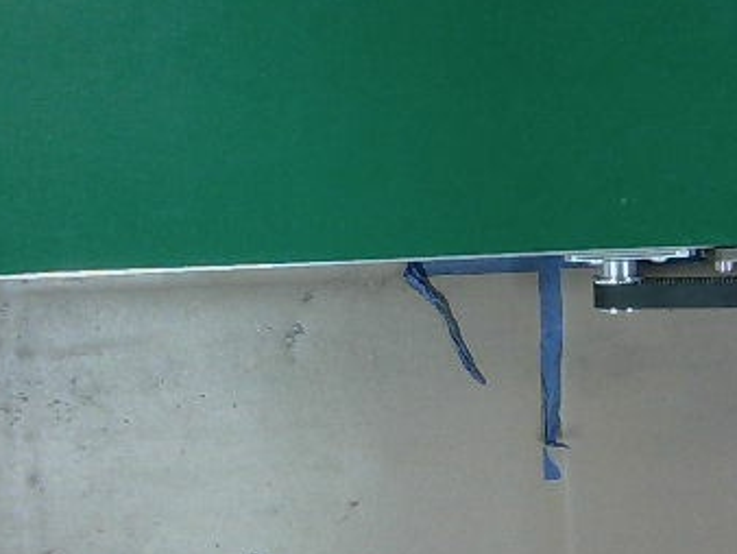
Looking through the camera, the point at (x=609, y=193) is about 0.38 metres away.
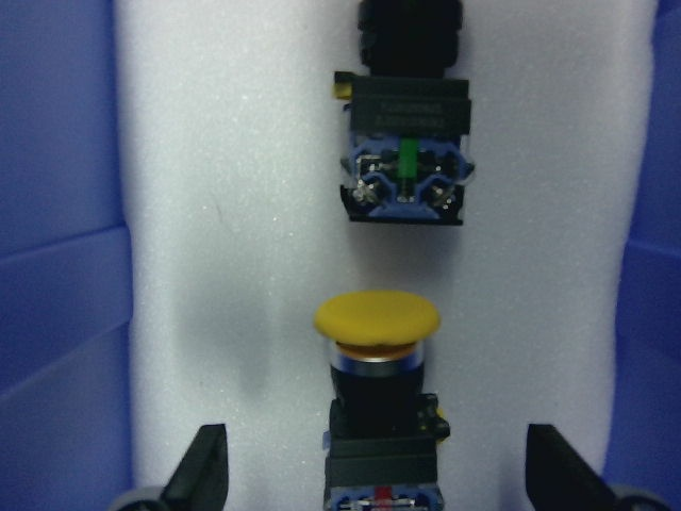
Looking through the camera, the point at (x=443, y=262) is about 0.17 metres away.
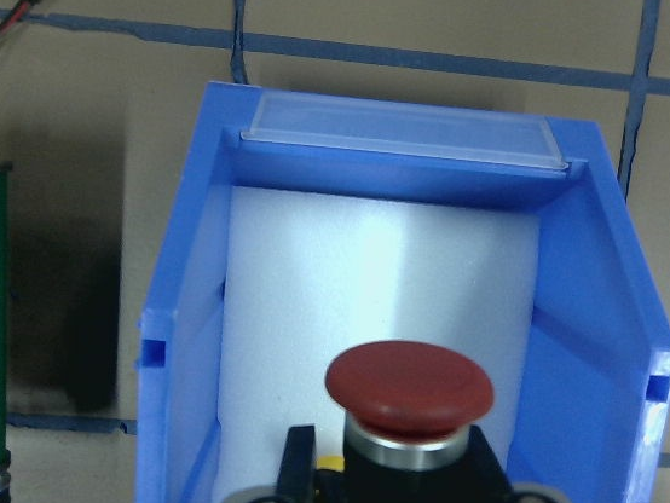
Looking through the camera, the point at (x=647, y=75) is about 0.33 metres away.
